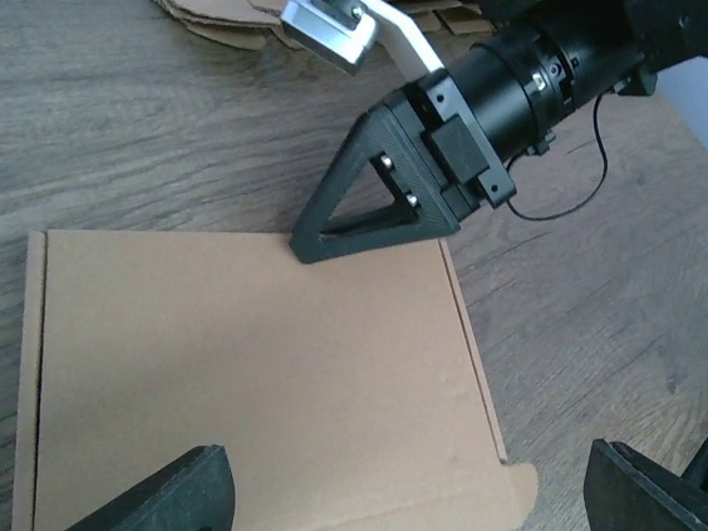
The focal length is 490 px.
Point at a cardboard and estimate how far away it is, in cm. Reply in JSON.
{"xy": [333, 374], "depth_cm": 23.4}
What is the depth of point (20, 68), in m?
0.263
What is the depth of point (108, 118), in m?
0.272
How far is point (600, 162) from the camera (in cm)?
46.4
